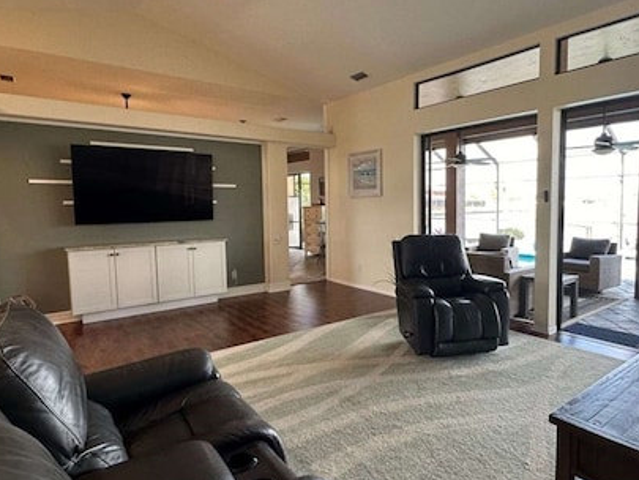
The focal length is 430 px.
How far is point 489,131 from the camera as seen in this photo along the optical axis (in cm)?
722

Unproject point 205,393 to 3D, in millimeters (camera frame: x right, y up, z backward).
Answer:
(-498, -698, -2031)

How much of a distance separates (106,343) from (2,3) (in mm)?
3751

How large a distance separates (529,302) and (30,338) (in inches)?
185

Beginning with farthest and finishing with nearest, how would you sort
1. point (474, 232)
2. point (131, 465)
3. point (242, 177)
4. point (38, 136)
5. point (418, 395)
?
point (474, 232) > point (242, 177) > point (38, 136) > point (418, 395) > point (131, 465)

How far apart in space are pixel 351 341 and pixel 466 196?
5.06 metres

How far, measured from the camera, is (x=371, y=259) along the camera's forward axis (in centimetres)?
648

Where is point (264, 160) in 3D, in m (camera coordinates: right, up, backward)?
(-0.79, 1.22, -6.62)

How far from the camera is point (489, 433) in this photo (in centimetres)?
239

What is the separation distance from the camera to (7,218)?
5194 mm

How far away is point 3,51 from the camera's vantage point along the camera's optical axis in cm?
520

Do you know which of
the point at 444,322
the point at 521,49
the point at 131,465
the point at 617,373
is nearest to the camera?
the point at 131,465

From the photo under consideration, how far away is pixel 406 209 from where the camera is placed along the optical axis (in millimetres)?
5790

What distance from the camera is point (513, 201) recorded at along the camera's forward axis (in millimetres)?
7843

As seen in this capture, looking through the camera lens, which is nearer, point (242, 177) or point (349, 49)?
point (349, 49)

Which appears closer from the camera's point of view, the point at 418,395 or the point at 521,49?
the point at 418,395

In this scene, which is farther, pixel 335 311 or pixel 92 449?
pixel 335 311

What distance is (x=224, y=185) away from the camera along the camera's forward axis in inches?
252

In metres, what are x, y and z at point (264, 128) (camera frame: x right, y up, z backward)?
(-0.75, 1.62, -6.30)

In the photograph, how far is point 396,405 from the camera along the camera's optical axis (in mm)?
2811

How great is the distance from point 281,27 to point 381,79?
1498 mm

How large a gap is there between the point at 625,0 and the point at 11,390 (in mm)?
4670

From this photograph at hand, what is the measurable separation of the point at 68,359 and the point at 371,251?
5031 millimetres
